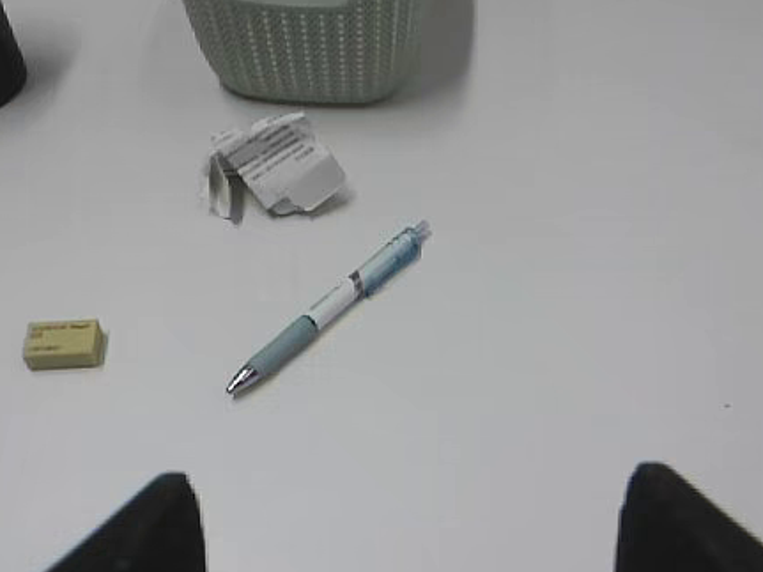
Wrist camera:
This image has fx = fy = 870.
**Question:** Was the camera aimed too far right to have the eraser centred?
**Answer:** yes

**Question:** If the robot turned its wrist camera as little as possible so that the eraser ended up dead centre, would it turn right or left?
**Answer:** left

